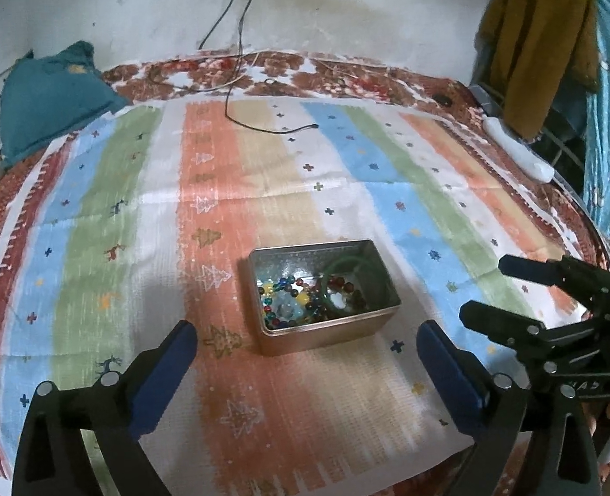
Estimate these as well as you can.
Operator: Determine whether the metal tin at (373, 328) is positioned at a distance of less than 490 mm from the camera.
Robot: yep
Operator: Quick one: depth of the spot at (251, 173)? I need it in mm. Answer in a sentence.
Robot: The depth is 448 mm.
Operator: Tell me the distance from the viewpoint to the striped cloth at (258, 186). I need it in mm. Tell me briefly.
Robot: Estimated at 430 mm.
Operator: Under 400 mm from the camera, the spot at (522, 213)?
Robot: nope
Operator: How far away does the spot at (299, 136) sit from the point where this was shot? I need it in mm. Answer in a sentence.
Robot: The depth is 559 mm.
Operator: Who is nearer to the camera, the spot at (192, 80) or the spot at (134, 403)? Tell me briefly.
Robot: Closer: the spot at (134, 403)
